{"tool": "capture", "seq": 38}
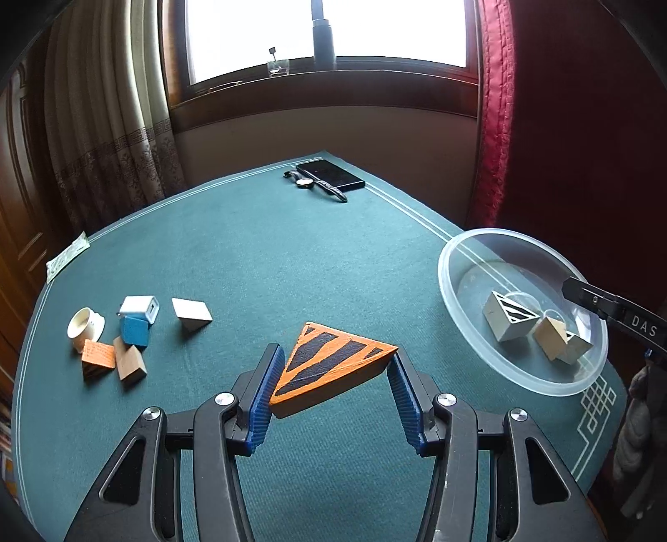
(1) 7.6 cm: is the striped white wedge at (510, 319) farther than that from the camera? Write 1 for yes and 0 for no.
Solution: 1
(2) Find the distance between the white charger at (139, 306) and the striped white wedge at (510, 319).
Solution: 37.3 cm
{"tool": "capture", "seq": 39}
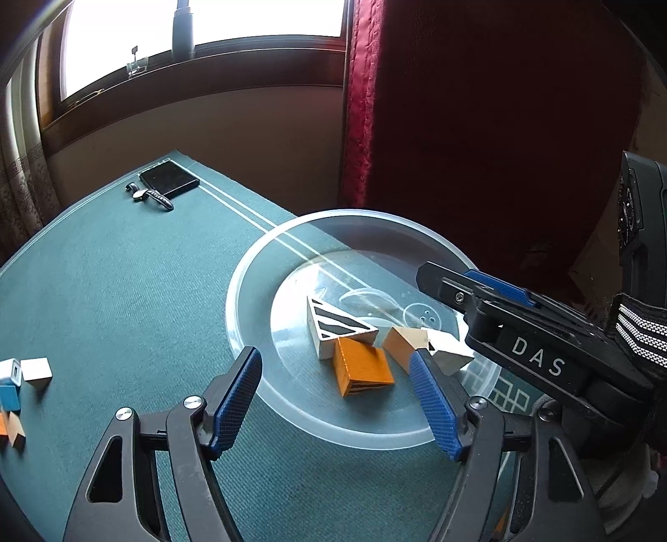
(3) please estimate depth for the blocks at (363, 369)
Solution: 15.8 cm
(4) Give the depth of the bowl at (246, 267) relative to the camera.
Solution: 19.9 cm
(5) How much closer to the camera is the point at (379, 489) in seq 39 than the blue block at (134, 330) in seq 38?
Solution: 7.7 cm
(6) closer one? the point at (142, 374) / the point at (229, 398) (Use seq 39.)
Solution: the point at (229, 398)
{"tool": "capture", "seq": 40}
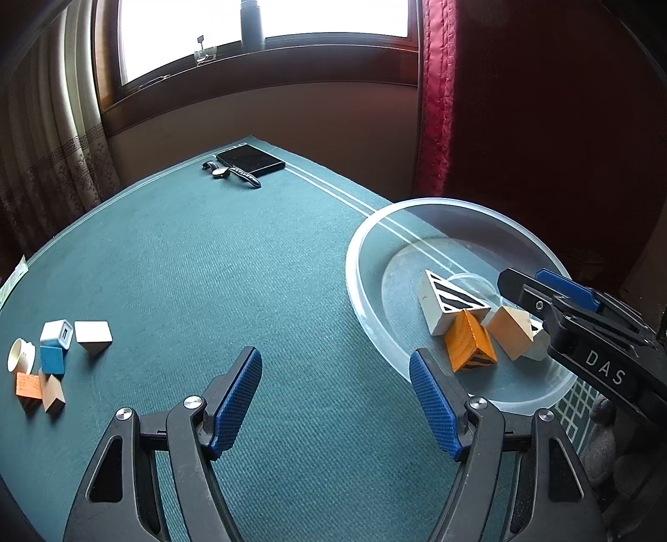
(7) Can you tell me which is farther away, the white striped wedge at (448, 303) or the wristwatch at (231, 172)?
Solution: the wristwatch
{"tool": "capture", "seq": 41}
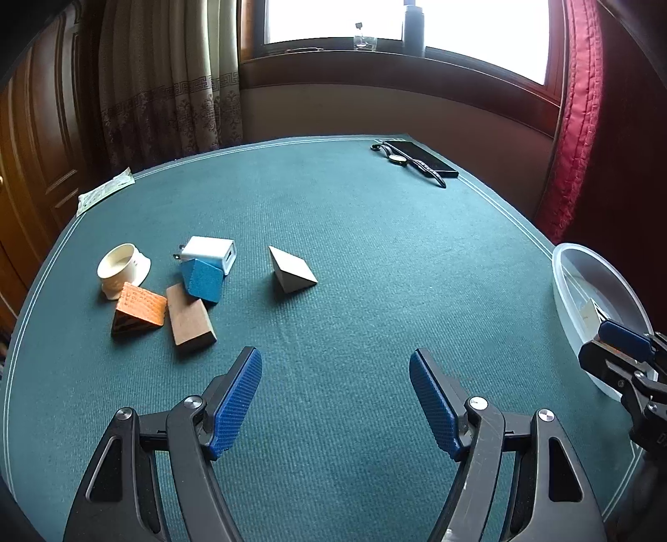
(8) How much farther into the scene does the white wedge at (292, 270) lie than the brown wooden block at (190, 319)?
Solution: 2.9 cm
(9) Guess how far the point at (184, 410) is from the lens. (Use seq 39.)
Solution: 6.6 cm
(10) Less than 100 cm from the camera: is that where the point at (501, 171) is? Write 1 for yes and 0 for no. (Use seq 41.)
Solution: 1
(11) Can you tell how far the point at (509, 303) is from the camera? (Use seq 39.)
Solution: 8.9 cm
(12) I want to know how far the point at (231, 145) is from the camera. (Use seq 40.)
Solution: 49.2 cm
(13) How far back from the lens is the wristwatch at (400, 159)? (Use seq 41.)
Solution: 40.0 cm
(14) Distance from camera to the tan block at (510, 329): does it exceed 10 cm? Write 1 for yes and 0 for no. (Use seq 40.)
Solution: 1
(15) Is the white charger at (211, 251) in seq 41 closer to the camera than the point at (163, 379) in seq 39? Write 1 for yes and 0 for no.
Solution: 0
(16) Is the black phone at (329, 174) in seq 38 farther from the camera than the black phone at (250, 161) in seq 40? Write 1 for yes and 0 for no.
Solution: 1
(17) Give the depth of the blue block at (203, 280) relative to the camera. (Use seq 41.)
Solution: 17.6 cm
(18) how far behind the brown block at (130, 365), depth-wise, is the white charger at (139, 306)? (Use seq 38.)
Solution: 4.3 cm
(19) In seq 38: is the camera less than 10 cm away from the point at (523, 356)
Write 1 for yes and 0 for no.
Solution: 0
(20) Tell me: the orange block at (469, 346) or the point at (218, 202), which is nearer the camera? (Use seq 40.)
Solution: the orange block at (469, 346)
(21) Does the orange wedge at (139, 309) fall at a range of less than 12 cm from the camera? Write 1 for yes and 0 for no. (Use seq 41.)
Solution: 0
